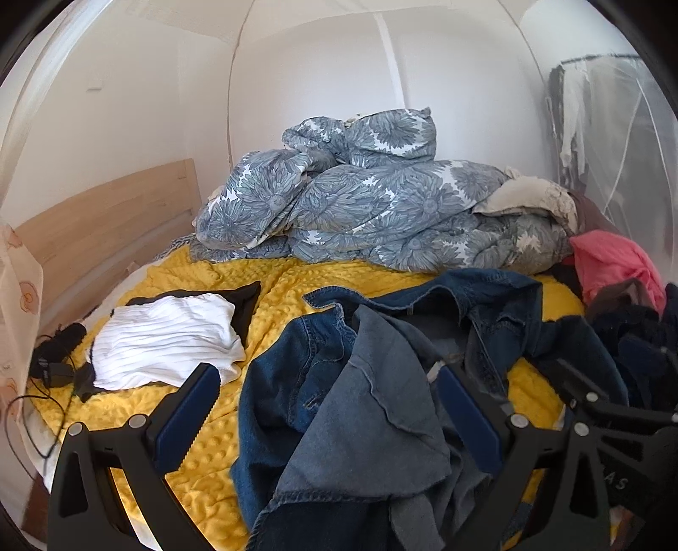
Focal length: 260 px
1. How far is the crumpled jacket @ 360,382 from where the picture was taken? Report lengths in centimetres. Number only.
23.5
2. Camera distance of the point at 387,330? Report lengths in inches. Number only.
13.1
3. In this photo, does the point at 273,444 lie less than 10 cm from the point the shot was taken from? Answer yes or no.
No
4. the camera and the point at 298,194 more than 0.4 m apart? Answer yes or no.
Yes
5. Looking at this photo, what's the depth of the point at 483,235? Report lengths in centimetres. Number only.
50.9
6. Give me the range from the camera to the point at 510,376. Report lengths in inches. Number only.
11.7
